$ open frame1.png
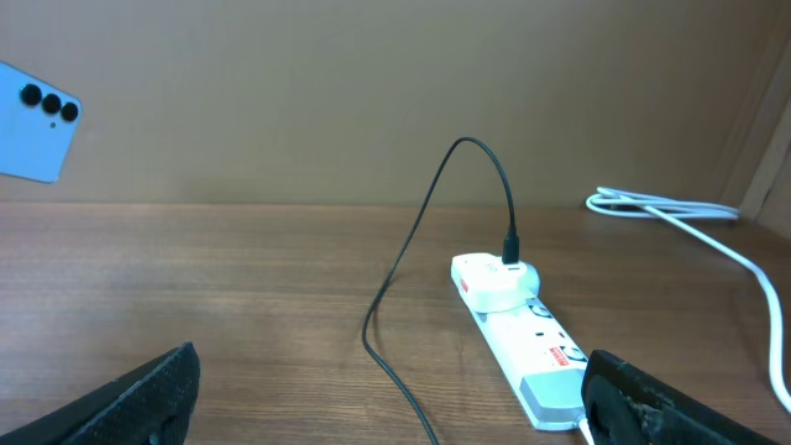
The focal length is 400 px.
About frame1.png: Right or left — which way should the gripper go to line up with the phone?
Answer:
left
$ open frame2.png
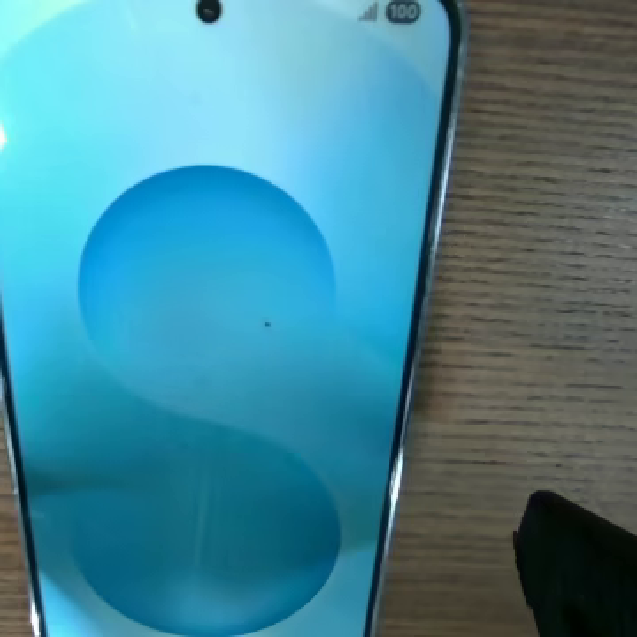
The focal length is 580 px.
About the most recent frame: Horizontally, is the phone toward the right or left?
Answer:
left
